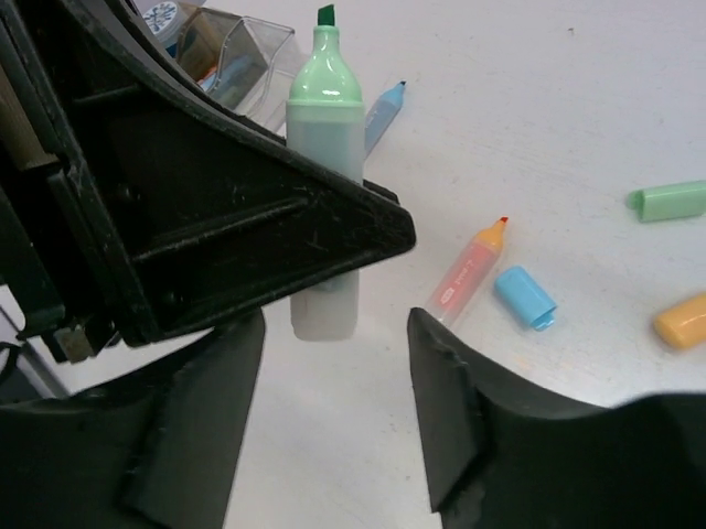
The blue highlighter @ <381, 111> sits 0.307 m from the gripper's fingertips.
